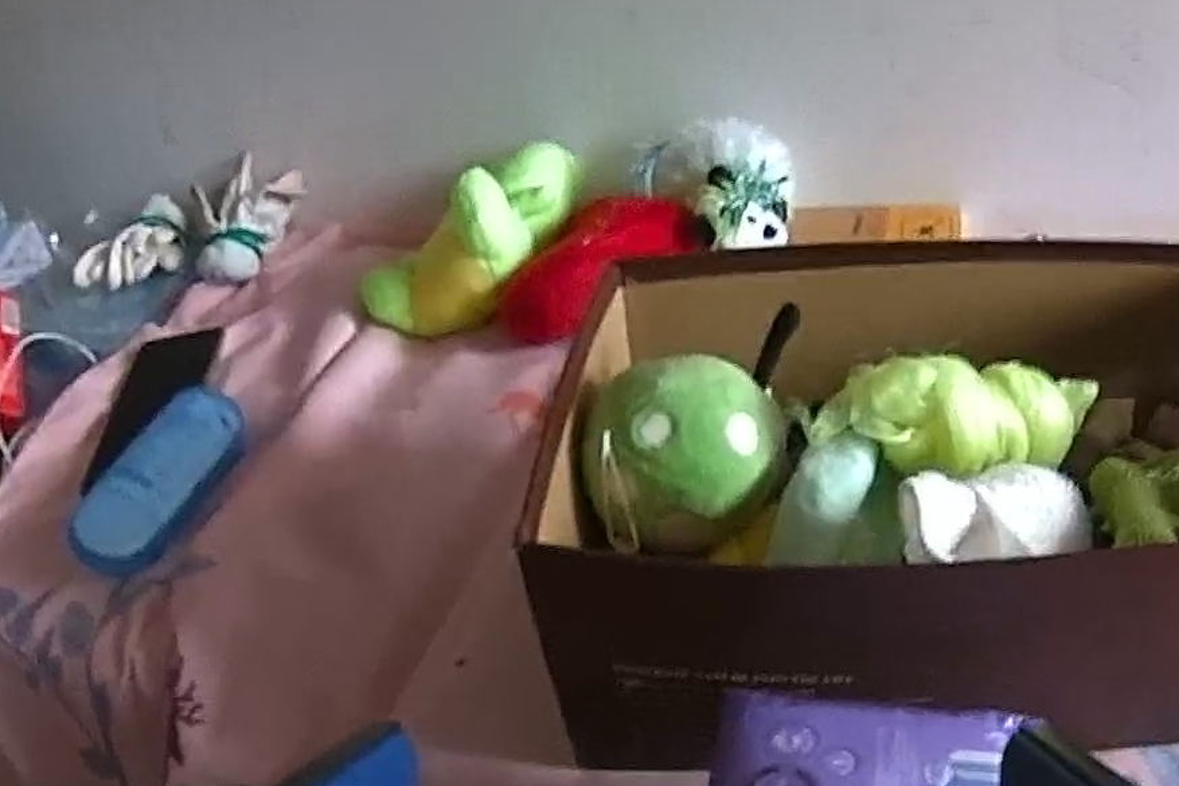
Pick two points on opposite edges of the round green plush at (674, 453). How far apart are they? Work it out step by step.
Actual span: about 7.6 cm
Edges: (581, 453), (783, 453)
Apparent span = 783 - 581 = 202 px
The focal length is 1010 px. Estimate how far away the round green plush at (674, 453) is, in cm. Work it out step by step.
Distance = focal length * actual span / apparent span = 1010 * 7.6 / 202 = 38.0 cm
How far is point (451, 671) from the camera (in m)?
0.411
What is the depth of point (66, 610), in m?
0.484
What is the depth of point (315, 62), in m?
0.741
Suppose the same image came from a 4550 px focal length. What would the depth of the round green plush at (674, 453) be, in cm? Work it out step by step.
Distance = focal length * actual span / apparent span = 4550 * 7.6 / 202 = 171.2 cm
